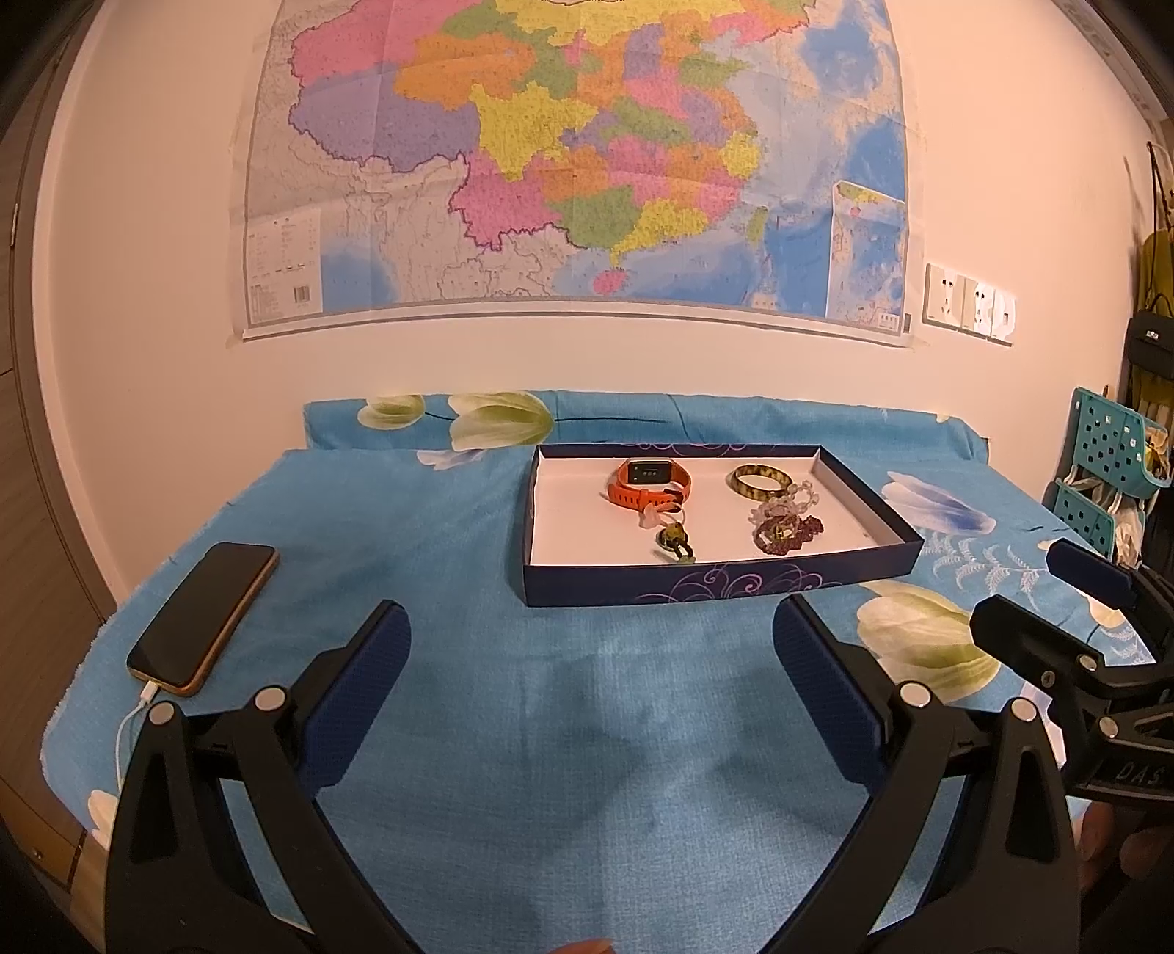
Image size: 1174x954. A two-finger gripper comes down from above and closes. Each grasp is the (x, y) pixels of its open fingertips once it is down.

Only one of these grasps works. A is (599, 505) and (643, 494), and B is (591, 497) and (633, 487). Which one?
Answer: A

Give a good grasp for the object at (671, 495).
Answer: [[622, 520], [640, 486]]

